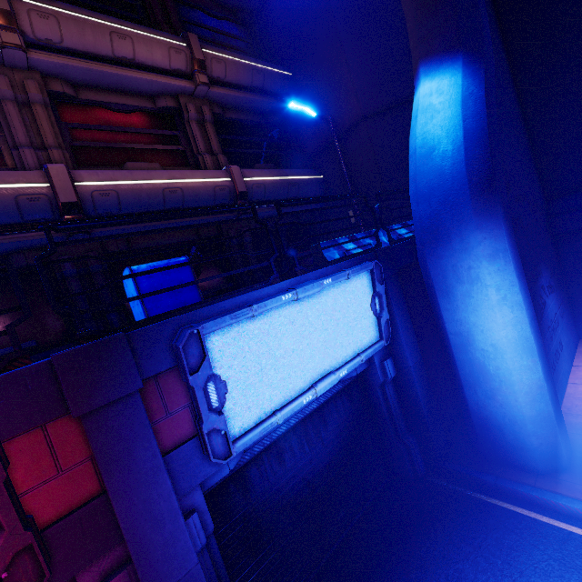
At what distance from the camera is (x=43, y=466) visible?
263 cm

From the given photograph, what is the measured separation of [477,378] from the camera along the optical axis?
18.1 ft

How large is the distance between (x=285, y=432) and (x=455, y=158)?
5748 mm

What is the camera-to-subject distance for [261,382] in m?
3.65

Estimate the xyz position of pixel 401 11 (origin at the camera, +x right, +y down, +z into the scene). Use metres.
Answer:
(4.03, -10.19, 10.60)

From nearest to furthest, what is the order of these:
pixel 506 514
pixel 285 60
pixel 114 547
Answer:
pixel 114 547
pixel 506 514
pixel 285 60

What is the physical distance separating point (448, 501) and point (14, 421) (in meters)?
6.67

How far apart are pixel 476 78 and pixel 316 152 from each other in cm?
824

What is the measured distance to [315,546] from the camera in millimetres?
4961

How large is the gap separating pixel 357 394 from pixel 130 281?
4.83m

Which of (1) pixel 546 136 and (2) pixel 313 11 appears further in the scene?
(2) pixel 313 11

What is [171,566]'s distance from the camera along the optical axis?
287cm

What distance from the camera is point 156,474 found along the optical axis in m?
2.91

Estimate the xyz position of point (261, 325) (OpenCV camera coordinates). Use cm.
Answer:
(-37, 43, 363)

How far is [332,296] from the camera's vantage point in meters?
4.51

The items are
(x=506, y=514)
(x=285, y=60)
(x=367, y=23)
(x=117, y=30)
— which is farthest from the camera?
(x=285, y=60)

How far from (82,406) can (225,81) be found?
12.5 m

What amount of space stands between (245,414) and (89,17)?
37.5ft

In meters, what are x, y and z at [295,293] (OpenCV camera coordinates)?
(0.05, 0.03, 3.88)

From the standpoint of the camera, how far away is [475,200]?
5.04m

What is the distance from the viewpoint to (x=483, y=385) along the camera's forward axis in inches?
216

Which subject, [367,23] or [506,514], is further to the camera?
[367,23]

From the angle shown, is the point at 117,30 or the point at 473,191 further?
the point at 117,30
